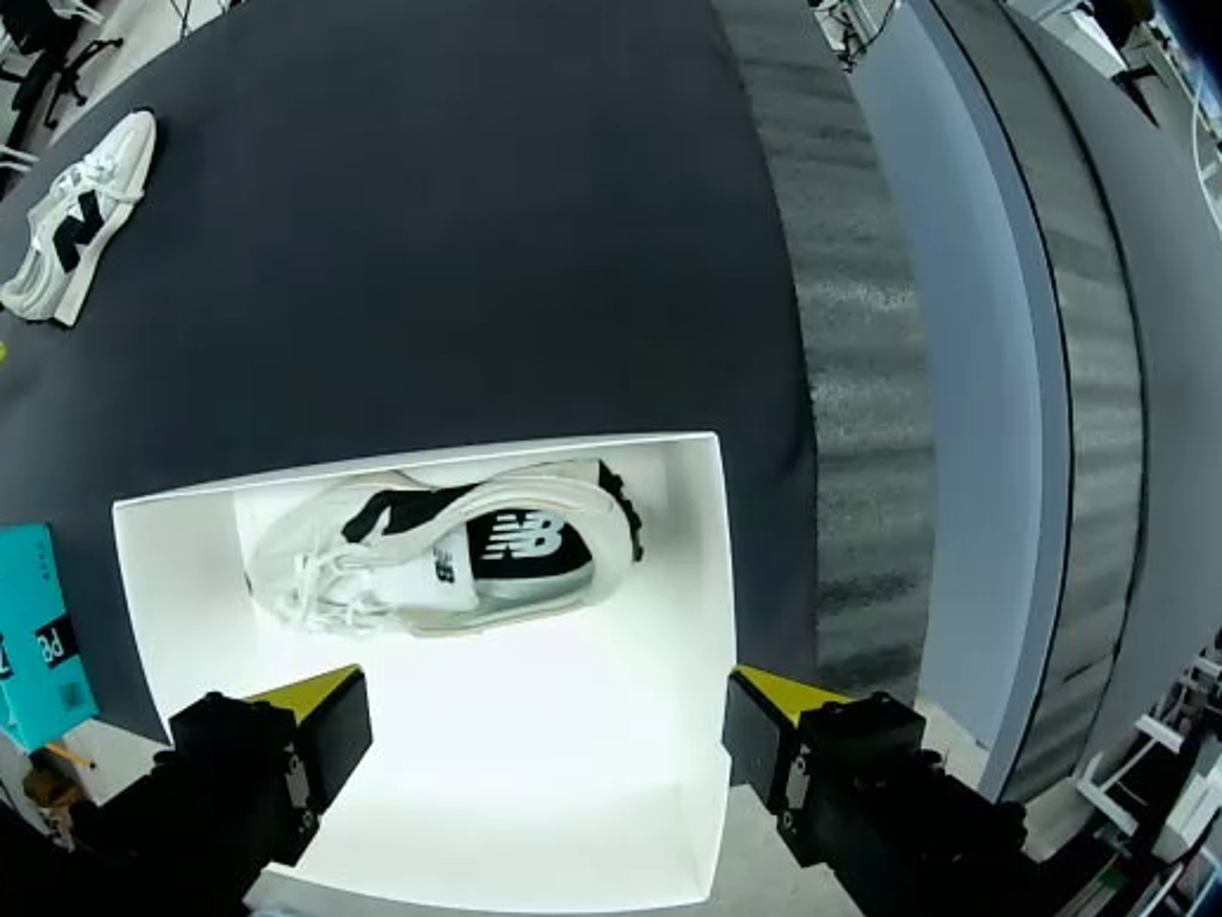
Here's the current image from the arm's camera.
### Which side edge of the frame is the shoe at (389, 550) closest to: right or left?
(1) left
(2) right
1

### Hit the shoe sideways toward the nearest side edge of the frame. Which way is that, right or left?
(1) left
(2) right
1

